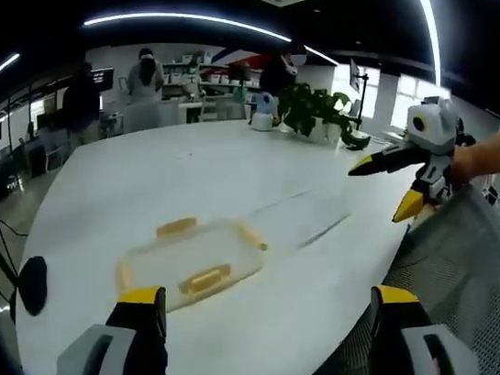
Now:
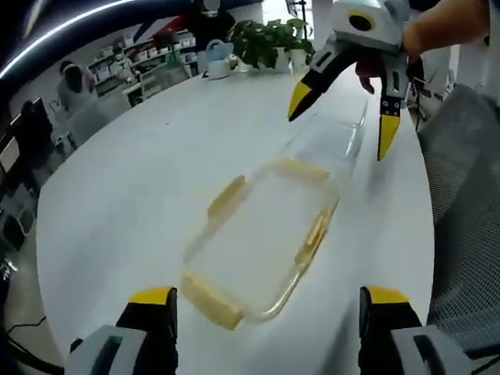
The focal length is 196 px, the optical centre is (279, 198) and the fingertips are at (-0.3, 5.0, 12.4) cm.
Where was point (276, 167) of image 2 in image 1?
[230, 225]
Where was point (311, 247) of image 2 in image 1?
[197, 287]
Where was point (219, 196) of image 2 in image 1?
[169, 224]
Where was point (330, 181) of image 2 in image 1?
[264, 252]
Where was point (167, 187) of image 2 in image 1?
[154, 203]
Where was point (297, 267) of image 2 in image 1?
[183, 295]
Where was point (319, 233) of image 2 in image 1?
[211, 282]
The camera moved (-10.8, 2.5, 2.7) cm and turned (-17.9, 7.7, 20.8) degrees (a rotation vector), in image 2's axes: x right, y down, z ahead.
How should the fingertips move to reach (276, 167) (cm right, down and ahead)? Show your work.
Match in image 1: (230, 225)
Lens distortion: small
Corrected for the turn = (230, 225) rotated by (17.9, -7.7, -20.8) degrees = (204, 186)
Disparity in x = 204 − 276 = -72 px
Pixels from centre = 204 − 279 = -75 px
Depth = (focal length × move right − pixels from centre × move ahead) / disparity = (196 × (-10.8) − (-75) × 2.7) / (-72) = (-2116.8 − (-202.5)) / (-72) = -1914.3 / (-72) = 26.6 cm
Right of the camera = (x − centre x) × depth / focal length = (276 − 279) × 26.6 / 196 = -0.4 cm
Down from the camera = (y − centre y) × depth / focal length = (167 − 198) × 26.6 / 196 = -4.2 cm
Offset = (right, down, depth) − fingertips = (-0.4, -4.2, 26.6) − (-0.3, 5.0, 12.4) = (-0.1, -9.2, 14.2) cm
Would closing now pinch that exact spot? no
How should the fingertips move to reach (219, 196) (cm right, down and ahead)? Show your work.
Match in image 1: (169, 224)
Lens distortion: too large to triangulate
Estimated depth ≈ 18.5 cm
Right of the camera = (x − centre x) × depth / focal length = (219 − 279) × 18.5 / 196 = -5.7 cm
Down from the camera = (y − centre y) × depth / focal length = (196 − 198) × 18.5 / 196 = -0.2 cm
Offset = (right, down, depth) − fingertips = (-5.7, -0.2, 18.5) − (-0.3, 5.0, 12.4) = (-5.4, -5.2, 6.1) cm
Would closing now pinch that exact spot? no
